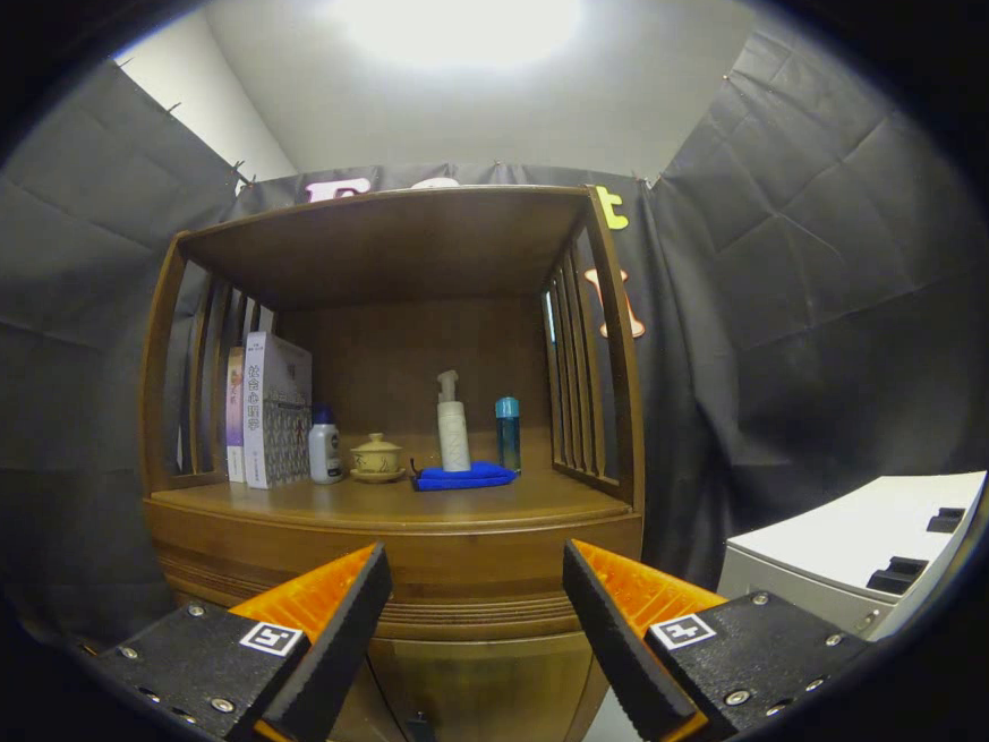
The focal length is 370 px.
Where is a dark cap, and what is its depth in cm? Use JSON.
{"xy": [323, 416], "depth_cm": 54.0}
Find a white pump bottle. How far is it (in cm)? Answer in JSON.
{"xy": [453, 426], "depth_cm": 58.2}
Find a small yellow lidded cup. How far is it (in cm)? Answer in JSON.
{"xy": [375, 460], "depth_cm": 53.4}
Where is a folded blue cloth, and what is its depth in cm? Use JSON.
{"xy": [463, 477], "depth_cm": 49.1}
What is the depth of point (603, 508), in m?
0.317
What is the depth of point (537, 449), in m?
0.657
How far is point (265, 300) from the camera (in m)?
0.607
